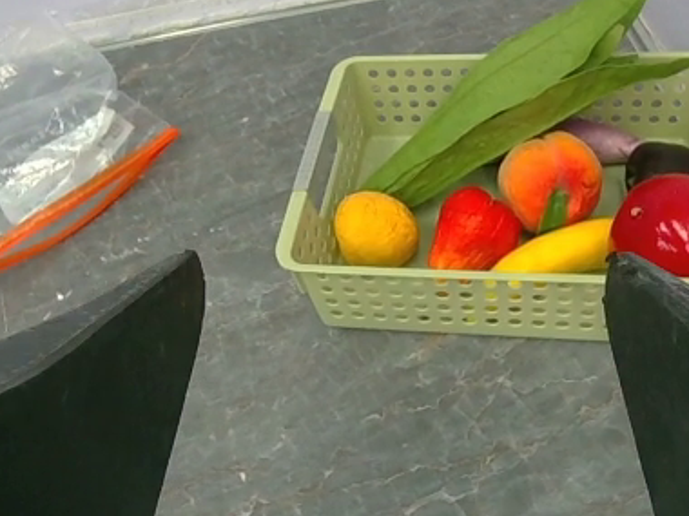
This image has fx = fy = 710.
Distance from the jaw tips to the yellow banana along the approach axis?
A. 52mm B. 78mm C. 180mm D. 119mm
C. 180mm
Determine how far the end effector tips are from the red fruit at (673, 219).
A. 299mm B. 595mm C. 150mm
A. 299mm
Relative to my gripper, is the yellow banana on the left or the right?
A. right B. left
A. right
